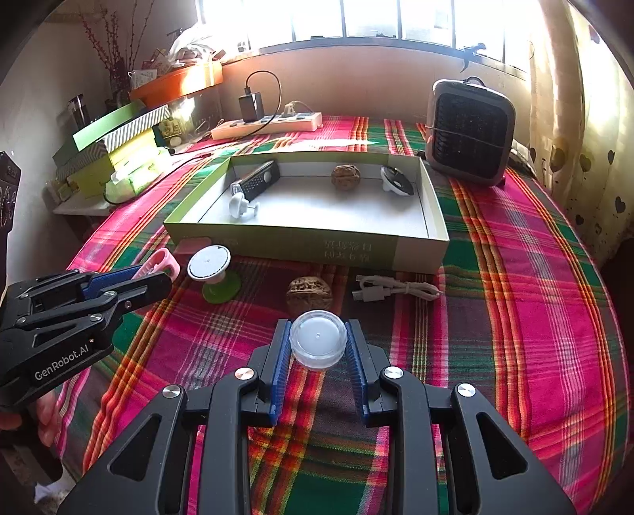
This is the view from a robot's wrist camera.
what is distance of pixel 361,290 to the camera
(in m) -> About 0.163 m.
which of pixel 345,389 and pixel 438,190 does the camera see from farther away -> The farther one is pixel 438,190.
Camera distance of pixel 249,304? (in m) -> About 0.173 m.
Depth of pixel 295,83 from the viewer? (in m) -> It's 0.526 m away.
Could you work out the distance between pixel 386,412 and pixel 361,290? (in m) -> Around 0.103 m, point to point.
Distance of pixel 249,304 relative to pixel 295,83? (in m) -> 0.632 m or so.
